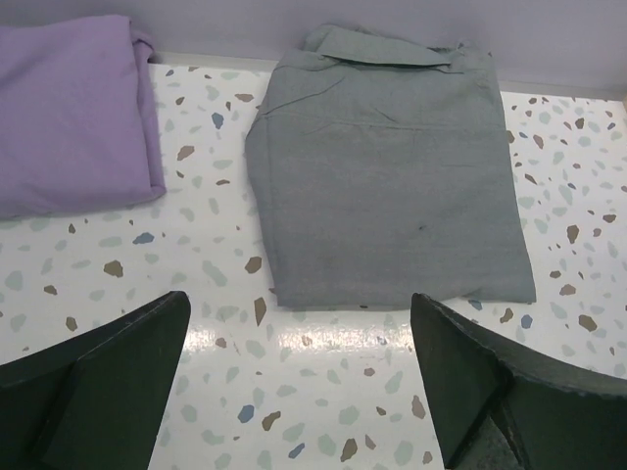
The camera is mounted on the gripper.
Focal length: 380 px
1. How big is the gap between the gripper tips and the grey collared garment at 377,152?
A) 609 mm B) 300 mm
B) 300 mm
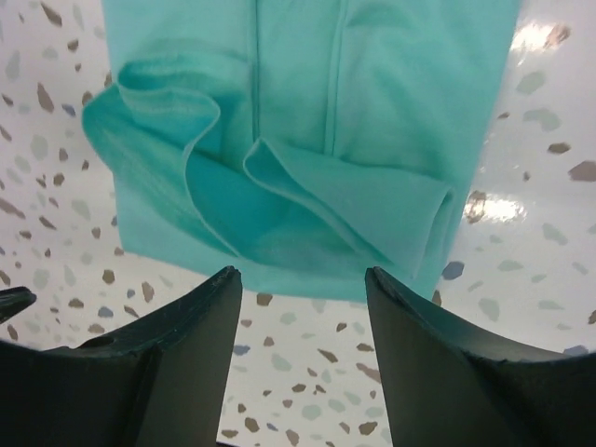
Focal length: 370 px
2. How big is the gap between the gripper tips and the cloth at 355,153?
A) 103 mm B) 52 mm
A) 103 mm
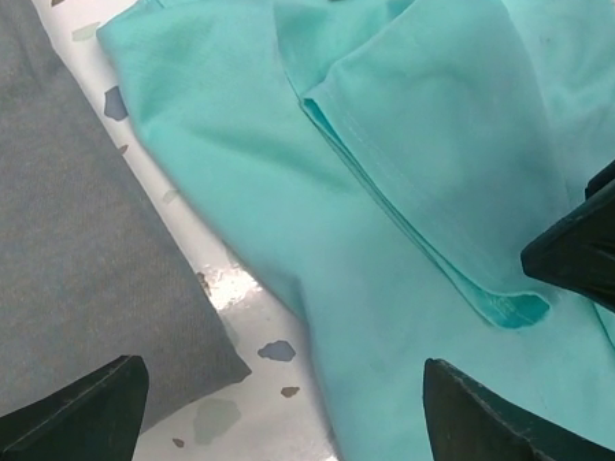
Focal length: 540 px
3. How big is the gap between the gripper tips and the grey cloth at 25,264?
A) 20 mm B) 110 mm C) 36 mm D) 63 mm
B) 110 mm
